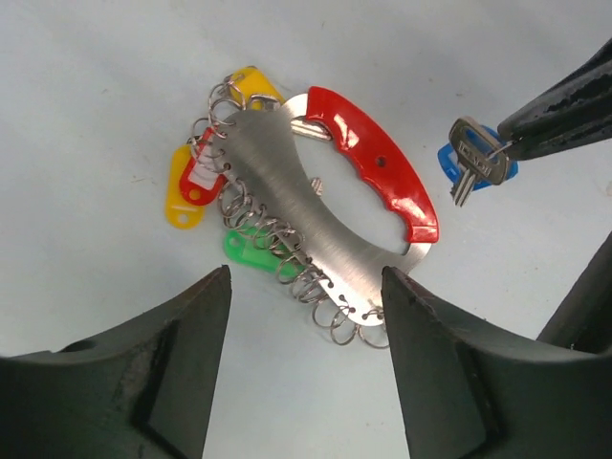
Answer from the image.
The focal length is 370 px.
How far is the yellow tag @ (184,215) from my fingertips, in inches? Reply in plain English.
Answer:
About 4.1 in straight-line.
